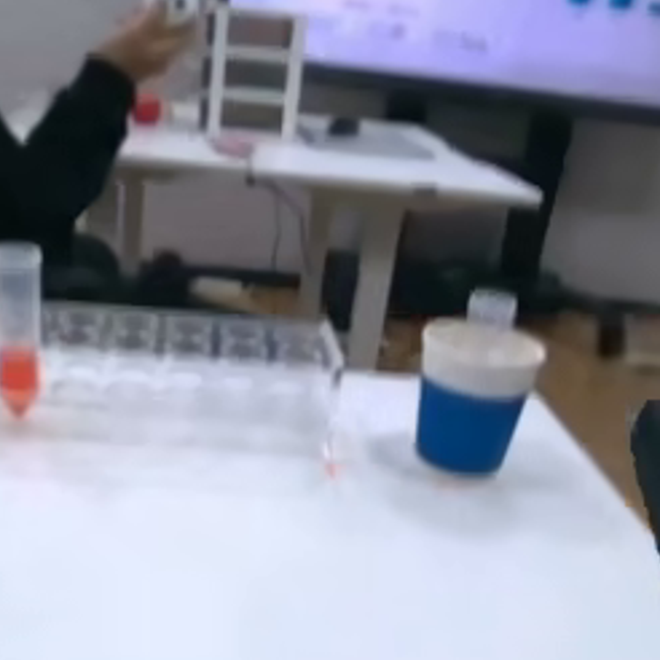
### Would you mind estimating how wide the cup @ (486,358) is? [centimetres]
approximately 6.3 cm

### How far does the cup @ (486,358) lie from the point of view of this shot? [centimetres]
approximately 57.5 cm

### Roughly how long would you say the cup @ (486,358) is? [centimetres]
approximately 10.0 cm

